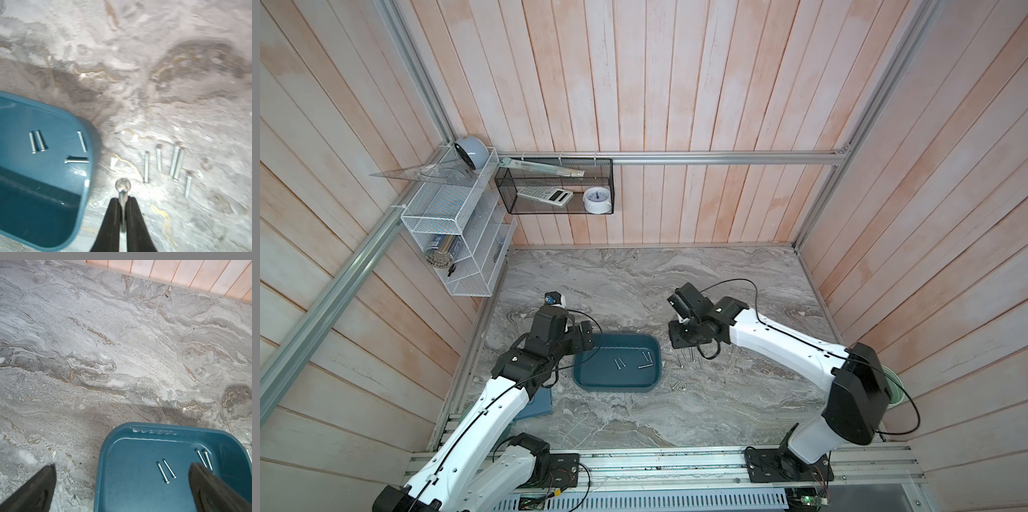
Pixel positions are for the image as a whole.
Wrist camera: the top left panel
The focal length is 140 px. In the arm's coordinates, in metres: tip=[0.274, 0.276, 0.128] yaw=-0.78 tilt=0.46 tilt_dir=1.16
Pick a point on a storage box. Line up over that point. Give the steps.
Storage box: pixel (7, 185)
Where the gripper would land: (140, 158)
Gap right in the picture ≈ -0.229 m
Gap up in the picture ≈ -0.053 m
Picture right, in the arm's axes = (cos(yaw), sin(yaw)) = (cos(-0.78), sin(-0.78)) = (0.711, -0.703)
Picture up, in the arm's axes = (-sin(yaw), cos(yaw)) = (0.703, 0.711)
Move = gap right * picture right + gap up * picture up = -0.229 * (0.711, -0.703) + (-0.053) * (0.703, 0.711) = (-0.200, 0.123) m
Target = tip + move = (0.274, 0.276) + (-0.200, 0.123) = (0.074, 0.399) m
Distance to move = sqrt((-0.200)^2 + 0.123^2) = 0.235 m
Lined up before moving (within 0.02 m)? 0.235 >= 0.02, so no
